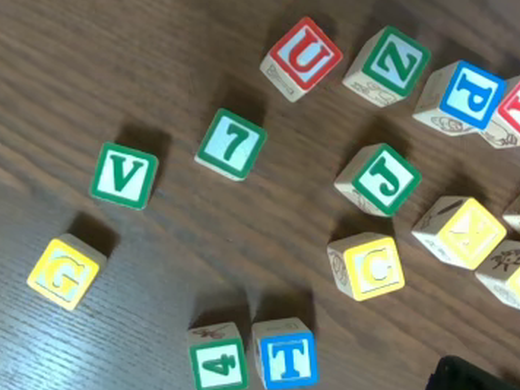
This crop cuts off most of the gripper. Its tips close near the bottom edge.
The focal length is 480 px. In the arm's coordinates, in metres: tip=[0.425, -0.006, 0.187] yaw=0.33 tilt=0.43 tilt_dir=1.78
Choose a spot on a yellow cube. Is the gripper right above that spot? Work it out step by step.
Yellow cube: pixel (69, 265)
Spot straight below the gripper: (171, 262)
Error right in the image ≈ -0.056 m
Error up in the image ≈ 0.002 m
Image right, in the arm's axes = (cos(yaw), sin(yaw)) = (cos(0.33), sin(0.33)) = (0.946, 0.324)
Image up, in the arm's axes = (-sin(yaw), cos(yaw)) = (-0.324, 0.946)
Move = error right * image right + error up * image up = -0.056 * (0.946, 0.324) + 0.002 * (-0.324, 0.946) = (-0.054, -0.016) m
New position = tip + move = (0.425, -0.006) + (-0.054, -0.016) = (0.371, -0.022) m
Distance to move = sqrt((-0.054)^2 + (-0.016)^2) = 0.056 m
Lined up (within 0.02 m)? 0.056 >= 0.02, so no
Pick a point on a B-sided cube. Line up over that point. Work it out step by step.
B-sided cube: pixel (303, 56)
Spot straight below the gripper: (171, 262)
Error right in the image ≈ 0.068 m
Error up in the image ≈ 0.116 m
Image right, in the arm's axes = (cos(yaw), sin(yaw)) = (cos(0.33), sin(0.33)) = (0.946, 0.324)
Image up, in the arm's axes = (-sin(yaw), cos(yaw)) = (-0.324, 0.946)
Move = error right * image right + error up * image up = 0.068 * (0.946, 0.324) + 0.116 * (-0.324, 0.946) = (0.027, 0.132) m
New position = tip + move = (0.425, -0.006) + (0.027, 0.132) = (0.452, 0.126) m
Distance to move = sqrt(0.027^2 + 0.132^2) = 0.135 m
Already lined up (within 0.02 m)? 0.135 >= 0.02, so no
